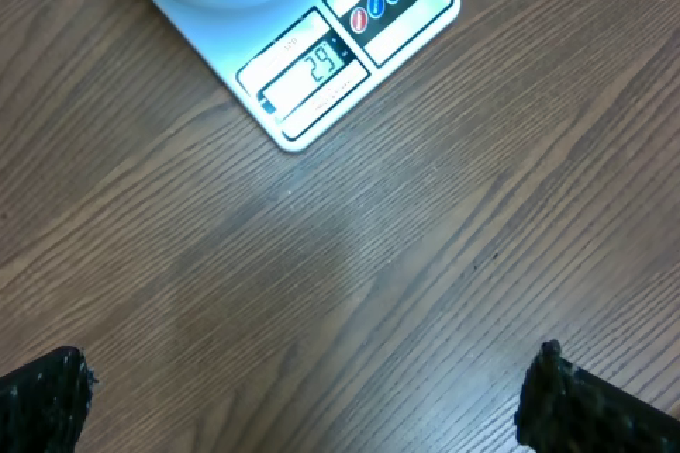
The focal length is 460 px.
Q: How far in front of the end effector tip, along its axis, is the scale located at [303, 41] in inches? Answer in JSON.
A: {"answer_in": 9.2}
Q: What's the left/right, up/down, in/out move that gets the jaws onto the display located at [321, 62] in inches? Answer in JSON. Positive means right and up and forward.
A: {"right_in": 0.2, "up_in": 1.2, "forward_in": 9.0}
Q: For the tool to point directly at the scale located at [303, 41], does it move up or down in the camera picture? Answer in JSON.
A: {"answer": "up"}
